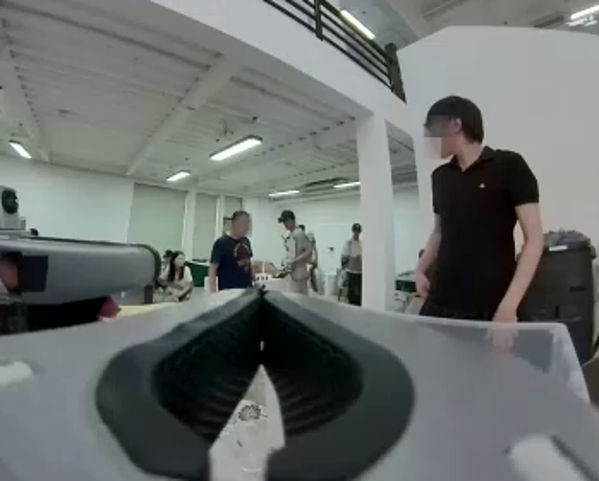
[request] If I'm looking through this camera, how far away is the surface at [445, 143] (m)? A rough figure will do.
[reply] 0.95 m
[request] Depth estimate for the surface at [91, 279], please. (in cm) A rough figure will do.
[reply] 12 cm
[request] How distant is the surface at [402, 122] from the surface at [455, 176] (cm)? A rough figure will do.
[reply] 223 cm
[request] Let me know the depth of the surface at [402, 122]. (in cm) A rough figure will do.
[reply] 280 cm
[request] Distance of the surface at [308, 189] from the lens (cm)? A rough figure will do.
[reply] 574 cm
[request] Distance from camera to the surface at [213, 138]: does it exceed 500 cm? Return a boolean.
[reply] False
